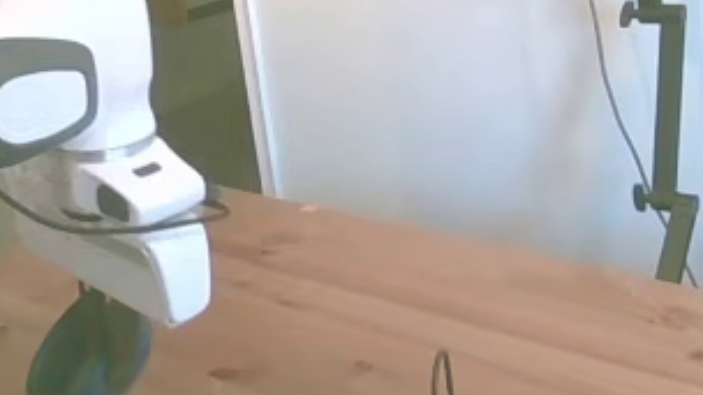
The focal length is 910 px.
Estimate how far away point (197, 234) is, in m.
0.642
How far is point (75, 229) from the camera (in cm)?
70.7
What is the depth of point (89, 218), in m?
0.666
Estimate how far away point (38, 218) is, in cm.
73.7
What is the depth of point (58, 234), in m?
0.720
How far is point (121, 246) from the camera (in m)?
0.667
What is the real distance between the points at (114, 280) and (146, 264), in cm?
4.5
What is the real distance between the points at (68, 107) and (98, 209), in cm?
9.0
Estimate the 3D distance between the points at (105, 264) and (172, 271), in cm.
8.3
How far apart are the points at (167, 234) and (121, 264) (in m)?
0.063
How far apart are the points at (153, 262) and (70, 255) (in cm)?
11.1
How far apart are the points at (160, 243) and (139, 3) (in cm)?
16.8
